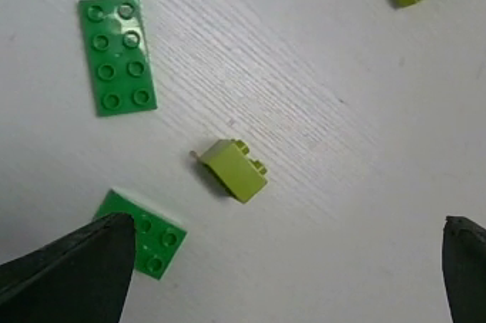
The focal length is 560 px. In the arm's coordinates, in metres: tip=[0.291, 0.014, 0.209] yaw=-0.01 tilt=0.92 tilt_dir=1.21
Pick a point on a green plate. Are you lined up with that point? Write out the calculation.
Green plate: at (119, 54)
Spot straight below the gripper: (161, 181)
Offset right in the image ≈ -0.024 m
Offset up in the image ≈ 0.072 m
Image right, in the arm's axes = (cos(yaw), sin(yaw)) = (cos(-0.01), sin(-0.01)) = (1.000, -0.010)
Image up, in the arm's axes = (-sin(yaw), cos(yaw)) = (0.010, 1.000)
Move = offset right × image right + offset up × image up = -0.024 × (1.000, -0.010) + 0.072 × (0.010, 1.000) = (-0.023, 0.072) m
Target = tip + move = (0.291, 0.014) + (-0.023, 0.072) = (0.268, 0.086) m
Length of the move = √((-0.023)² + 0.072²) = 0.076 m
Lined up (within 0.02 m)? 0.076 ≥ 0.02, so no
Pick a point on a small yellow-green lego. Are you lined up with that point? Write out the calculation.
Small yellow-green lego: at (231, 170)
Spot straight below the gripper: (161, 181)
Offset right in the image ≈ 0.034 m
Offset up in the image ≈ 0.008 m
Image right, in the arm's axes = (cos(yaw), sin(yaw)) = (cos(-0.01), sin(-0.01)) = (1.000, -0.010)
Image up, in the arm's axes = (-sin(yaw), cos(yaw)) = (0.010, 1.000)
Move = offset right × image right + offset up × image up = 0.034 × (1.000, -0.010) + 0.008 × (0.010, 1.000) = (0.034, 0.008) m
Target = tip + move = (0.291, 0.014) + (0.034, 0.008) = (0.325, 0.022) m
Length of the move = √(0.034² + 0.008²) = 0.035 m
Lined up (within 0.02 m)? 0.035 ≥ 0.02, so no
